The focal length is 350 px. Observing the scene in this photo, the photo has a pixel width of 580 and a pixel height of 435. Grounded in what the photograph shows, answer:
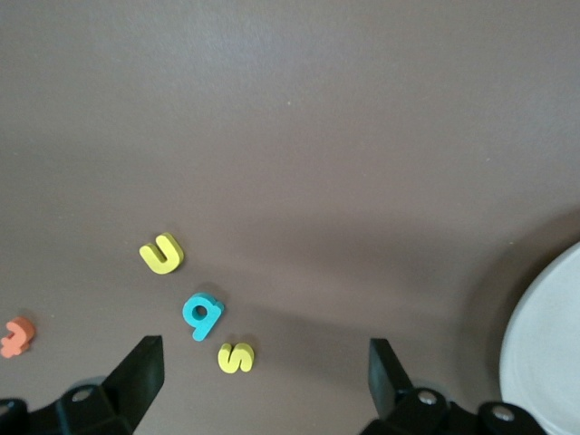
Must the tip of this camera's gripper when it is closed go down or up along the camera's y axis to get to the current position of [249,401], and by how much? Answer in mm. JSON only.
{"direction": "down", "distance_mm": 79}

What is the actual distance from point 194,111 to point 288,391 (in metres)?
0.21

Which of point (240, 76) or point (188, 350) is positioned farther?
point (188, 350)

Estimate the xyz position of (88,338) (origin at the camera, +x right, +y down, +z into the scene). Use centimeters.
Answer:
(-15.5, 9.1, 26.4)

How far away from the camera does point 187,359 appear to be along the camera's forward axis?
262 mm

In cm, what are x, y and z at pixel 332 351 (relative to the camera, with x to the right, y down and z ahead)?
(2.9, 9.5, 25.2)

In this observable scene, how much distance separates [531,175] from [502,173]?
18 millimetres

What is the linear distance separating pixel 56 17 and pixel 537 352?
0.38m

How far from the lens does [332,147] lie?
0.22 m

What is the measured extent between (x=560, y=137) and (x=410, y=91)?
0.10 metres

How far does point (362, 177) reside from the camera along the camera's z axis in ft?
0.74

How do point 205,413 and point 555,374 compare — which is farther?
point 205,413

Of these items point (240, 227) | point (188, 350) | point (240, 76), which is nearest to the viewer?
point (240, 76)

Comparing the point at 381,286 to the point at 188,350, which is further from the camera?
the point at 188,350

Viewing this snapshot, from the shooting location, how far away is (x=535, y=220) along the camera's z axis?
0.22 meters

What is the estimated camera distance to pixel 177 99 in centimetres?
22.2

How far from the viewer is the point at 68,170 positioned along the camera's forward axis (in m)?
0.24

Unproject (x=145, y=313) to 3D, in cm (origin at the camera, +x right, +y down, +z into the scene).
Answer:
(-10.8, 6.9, 25.6)

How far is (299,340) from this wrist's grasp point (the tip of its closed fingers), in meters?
0.09

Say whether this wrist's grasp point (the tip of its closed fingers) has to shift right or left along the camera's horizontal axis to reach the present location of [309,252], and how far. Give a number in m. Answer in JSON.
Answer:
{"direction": "right", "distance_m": 0.022}

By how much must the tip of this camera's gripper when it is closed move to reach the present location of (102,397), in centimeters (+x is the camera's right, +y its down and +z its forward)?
(-4.7, -0.5, -5.8)

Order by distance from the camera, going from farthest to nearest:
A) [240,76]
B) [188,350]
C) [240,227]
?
[188,350]
[240,227]
[240,76]

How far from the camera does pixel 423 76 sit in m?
0.21

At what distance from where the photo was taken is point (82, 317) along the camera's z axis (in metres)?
0.26

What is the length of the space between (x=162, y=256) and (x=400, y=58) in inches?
7.88

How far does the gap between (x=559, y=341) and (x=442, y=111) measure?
0.17 m

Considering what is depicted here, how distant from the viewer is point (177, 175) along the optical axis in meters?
0.23
